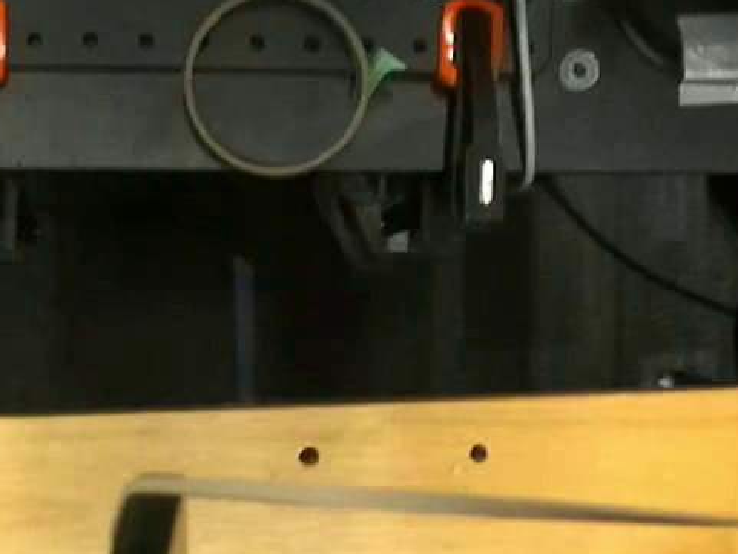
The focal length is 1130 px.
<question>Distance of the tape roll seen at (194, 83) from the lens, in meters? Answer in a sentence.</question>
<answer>Measured from the camera, the tape roll seen at (194, 83) is 0.521 meters away.</answer>
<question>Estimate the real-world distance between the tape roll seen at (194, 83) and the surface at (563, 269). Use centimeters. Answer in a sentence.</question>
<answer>The segment joining the tape roll seen at (194, 83) and the surface at (563, 269) has a length of 112.3 centimeters.</answer>
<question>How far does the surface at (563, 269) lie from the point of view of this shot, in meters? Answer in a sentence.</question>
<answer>The depth of the surface at (563, 269) is 1.585 meters.</answer>
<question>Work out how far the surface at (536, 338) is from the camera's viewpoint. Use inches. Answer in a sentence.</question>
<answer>The distance between the lens and the surface at (536, 338) is 61.8 inches.</answer>
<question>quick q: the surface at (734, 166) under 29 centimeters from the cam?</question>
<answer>no</answer>
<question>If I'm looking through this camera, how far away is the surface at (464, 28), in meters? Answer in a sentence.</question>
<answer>From where the picture was taken, the surface at (464, 28) is about 0.531 meters away.</answer>
